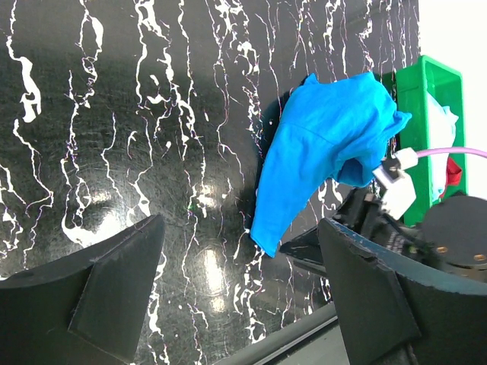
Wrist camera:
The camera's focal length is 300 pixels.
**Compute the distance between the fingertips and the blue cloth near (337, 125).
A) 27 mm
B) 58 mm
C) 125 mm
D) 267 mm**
D

